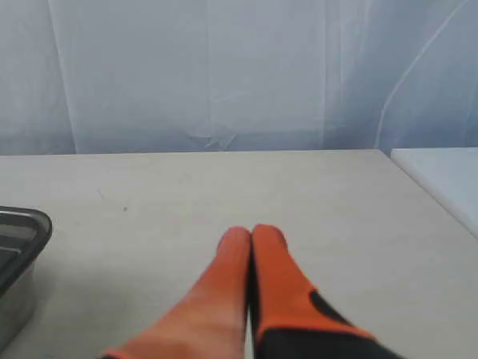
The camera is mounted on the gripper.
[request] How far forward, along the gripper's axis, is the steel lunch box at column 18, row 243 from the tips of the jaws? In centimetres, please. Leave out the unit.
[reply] 17.9
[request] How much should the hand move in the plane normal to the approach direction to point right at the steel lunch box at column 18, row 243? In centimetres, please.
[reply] left by 19.1; down by 11.3
